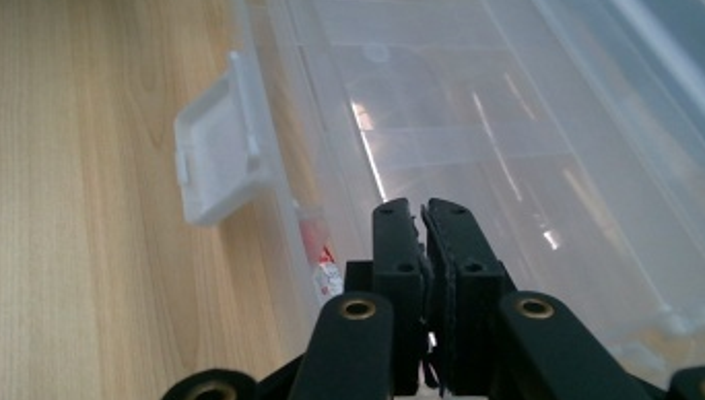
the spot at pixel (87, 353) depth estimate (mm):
220
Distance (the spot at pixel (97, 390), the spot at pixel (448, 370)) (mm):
197
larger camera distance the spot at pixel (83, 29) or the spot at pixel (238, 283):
spot at pixel (83, 29)
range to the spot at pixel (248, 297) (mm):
252
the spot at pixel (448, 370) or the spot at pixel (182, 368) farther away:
spot at pixel (182, 368)
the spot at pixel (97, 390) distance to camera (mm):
213
